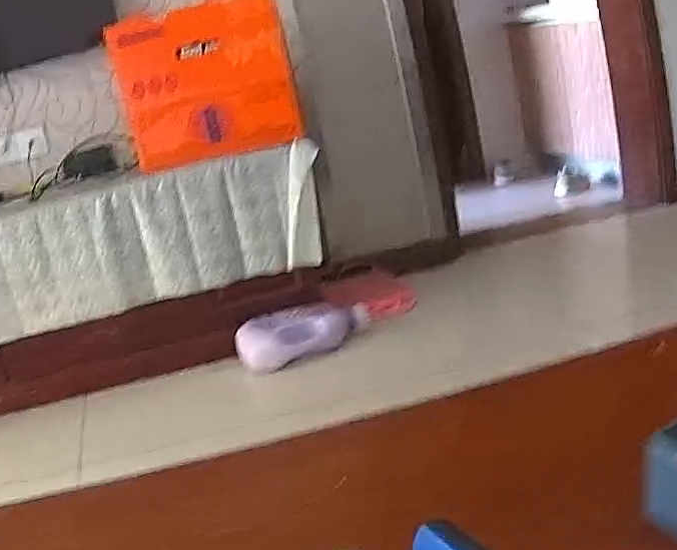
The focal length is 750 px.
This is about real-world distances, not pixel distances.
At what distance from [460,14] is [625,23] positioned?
117.7 cm

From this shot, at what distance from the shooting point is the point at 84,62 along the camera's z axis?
2.043 m

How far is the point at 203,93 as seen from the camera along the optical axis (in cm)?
175.1

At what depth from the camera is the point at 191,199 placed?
178.6 cm

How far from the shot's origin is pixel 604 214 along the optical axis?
2736mm

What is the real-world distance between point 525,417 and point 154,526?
0.739 feet

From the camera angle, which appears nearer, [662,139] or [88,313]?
[88,313]

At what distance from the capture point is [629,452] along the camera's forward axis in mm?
377

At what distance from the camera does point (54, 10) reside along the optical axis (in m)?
1.919

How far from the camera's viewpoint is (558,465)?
0.379m

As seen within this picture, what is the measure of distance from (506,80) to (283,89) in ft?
7.514

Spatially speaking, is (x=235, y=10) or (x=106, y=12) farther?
(x=106, y=12)

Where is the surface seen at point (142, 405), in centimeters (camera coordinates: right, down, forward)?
(-46.4, 30.8, 172.4)

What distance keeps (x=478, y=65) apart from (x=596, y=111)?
2.514ft

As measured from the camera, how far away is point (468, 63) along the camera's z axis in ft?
12.126

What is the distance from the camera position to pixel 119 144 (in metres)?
2.121

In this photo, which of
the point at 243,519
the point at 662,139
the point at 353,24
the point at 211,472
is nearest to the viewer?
the point at 243,519

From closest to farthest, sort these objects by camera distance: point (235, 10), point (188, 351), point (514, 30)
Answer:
point (235, 10) < point (188, 351) < point (514, 30)

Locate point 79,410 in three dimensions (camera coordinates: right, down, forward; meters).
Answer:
(-0.639, 0.332, 1.760)

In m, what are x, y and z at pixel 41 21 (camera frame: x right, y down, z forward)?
(-0.805, -0.738, 1.914)

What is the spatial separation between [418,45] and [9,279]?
141.2 centimetres

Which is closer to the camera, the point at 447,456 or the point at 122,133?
the point at 447,456

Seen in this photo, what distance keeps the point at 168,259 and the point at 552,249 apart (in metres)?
1.271
